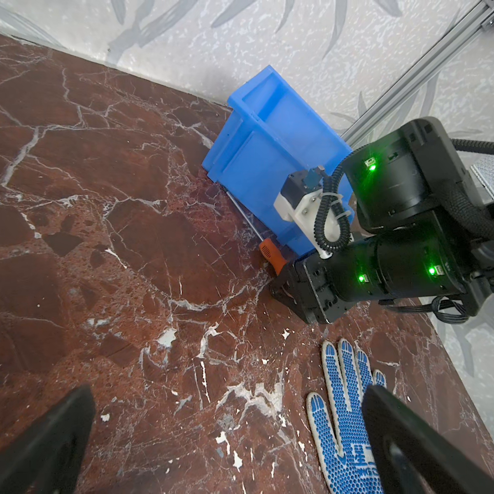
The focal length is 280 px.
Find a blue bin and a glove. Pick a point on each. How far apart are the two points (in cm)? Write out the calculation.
Blue bin: at (276, 139), depth ≈ 32.9 cm
Glove: at (348, 465), depth ≈ 31.2 cm
Difference in the image plane ≈ 35.8 cm
Depth difference = 32.9 − 31.2 = 1.7 cm
Distance = √(difference in the image plane² + depth difference²) = √(35.8² + 1.7²) = 35.8 cm
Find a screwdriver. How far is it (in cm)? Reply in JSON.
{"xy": [268, 249], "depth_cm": 38.4}
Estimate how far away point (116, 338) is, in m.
0.250
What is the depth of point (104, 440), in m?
0.213
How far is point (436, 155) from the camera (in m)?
0.189
